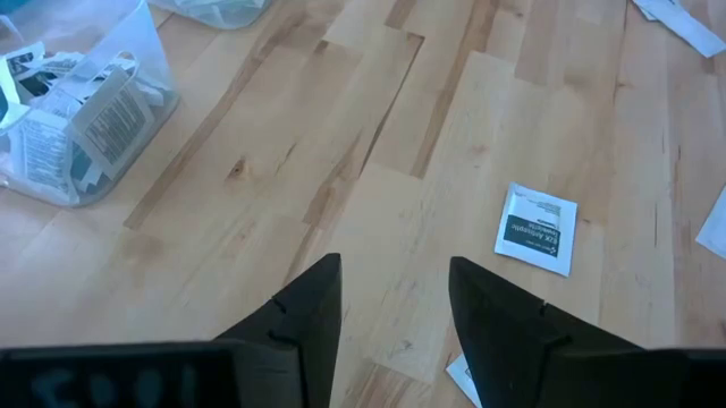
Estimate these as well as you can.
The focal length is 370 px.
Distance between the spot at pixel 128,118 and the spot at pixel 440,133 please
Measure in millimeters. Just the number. 223
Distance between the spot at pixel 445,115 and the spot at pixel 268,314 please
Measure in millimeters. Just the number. 262
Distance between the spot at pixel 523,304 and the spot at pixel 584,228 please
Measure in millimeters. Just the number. 216
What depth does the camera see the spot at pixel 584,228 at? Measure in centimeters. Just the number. 25.4
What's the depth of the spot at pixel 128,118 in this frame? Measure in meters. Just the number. 0.246
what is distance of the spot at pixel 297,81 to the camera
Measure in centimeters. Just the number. 30.9
